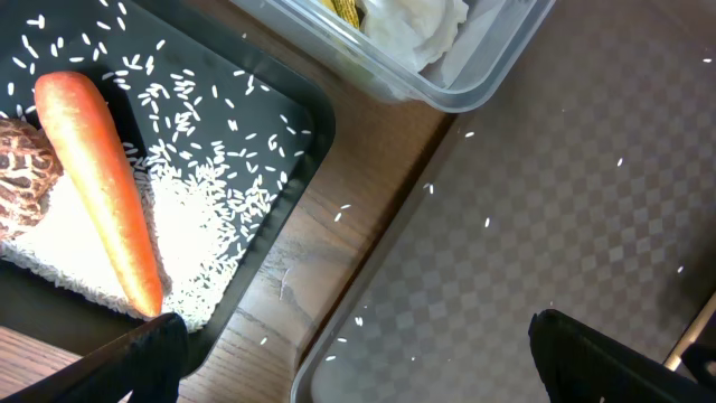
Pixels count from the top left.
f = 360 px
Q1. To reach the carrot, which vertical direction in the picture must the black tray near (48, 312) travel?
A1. Up

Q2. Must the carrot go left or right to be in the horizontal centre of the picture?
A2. Right

